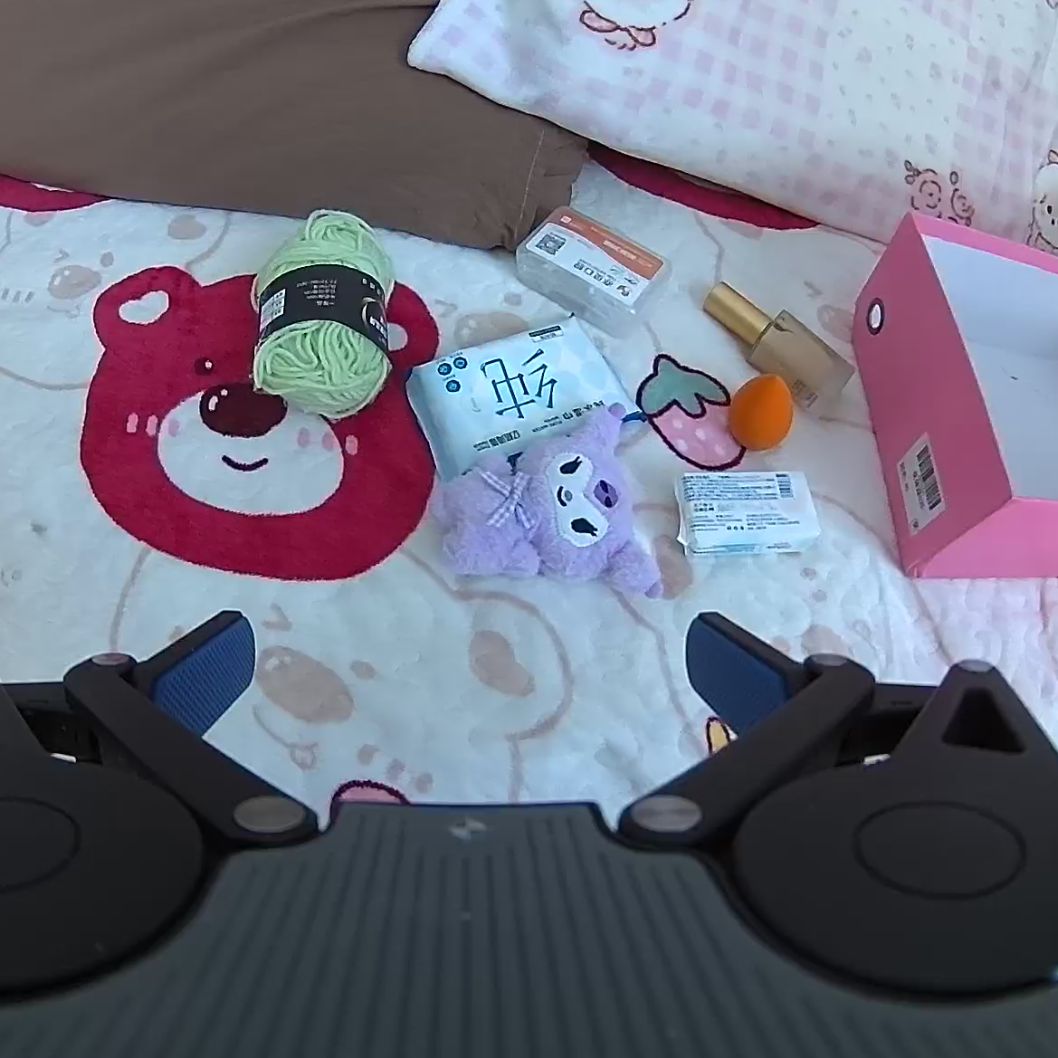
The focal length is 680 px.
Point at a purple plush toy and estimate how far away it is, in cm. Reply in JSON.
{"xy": [552, 505], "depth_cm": 33.2}
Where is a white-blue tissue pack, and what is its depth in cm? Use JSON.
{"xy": [518, 392], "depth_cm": 38.9}
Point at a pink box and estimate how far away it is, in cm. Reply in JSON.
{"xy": [937, 410], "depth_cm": 31.8}
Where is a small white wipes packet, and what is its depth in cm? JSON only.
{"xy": [747, 514], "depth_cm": 34.4}
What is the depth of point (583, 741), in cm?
30.2
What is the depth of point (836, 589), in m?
0.340
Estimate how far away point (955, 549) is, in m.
0.301
